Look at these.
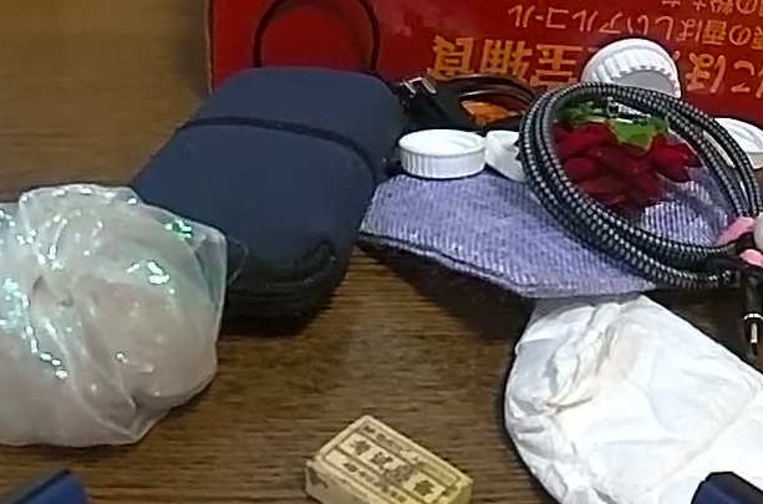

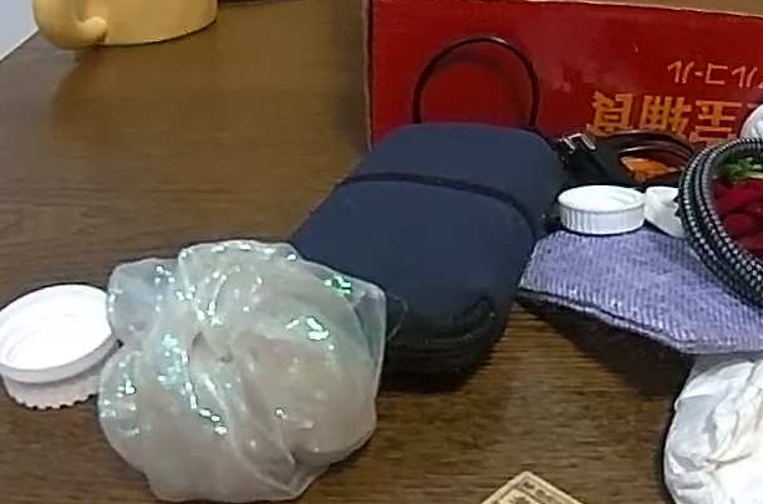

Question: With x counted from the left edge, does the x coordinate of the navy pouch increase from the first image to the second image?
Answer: Yes

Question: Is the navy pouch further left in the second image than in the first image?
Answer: No

